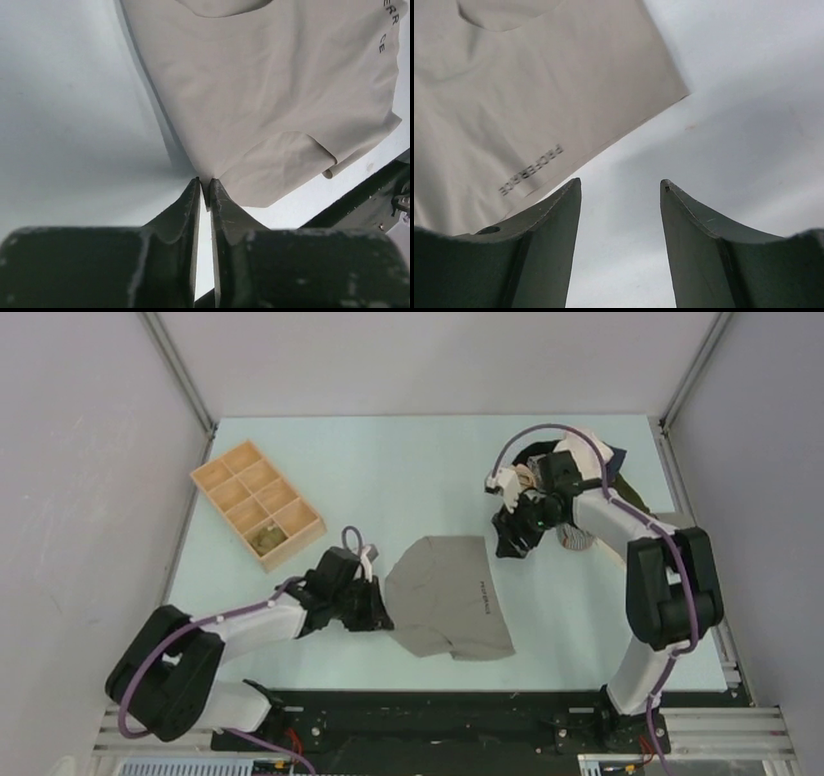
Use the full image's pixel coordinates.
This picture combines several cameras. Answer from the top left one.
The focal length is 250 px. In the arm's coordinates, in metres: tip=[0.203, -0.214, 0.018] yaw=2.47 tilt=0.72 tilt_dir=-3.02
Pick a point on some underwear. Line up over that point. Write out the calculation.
Underwear: pixel (275, 83)
Going straight down, the gripper lands at: (194, 177)
Error right in the image ≈ 0.060 m
Error up in the image ≈ 0.054 m
Image right, in the arm's axes = (cos(yaw), sin(yaw)) = (cos(2.47), sin(2.47)) = (-0.783, 0.622)
Image up, in the arm's axes = (-sin(yaw), cos(yaw)) = (-0.622, -0.783)
Move = error right × image right + error up × image up = 0.060 × (-0.783, 0.622) + 0.054 × (-0.622, -0.783) = (-0.081, -0.005) m
New position = tip + move = (0.203, -0.214) + (-0.081, -0.005) = (0.122, -0.219) m
Distance to move = √((-0.081)² + (-0.005)²) = 0.081 m
Lined up before the move (within 0.02 m)? 0.081 ≥ 0.02, so no
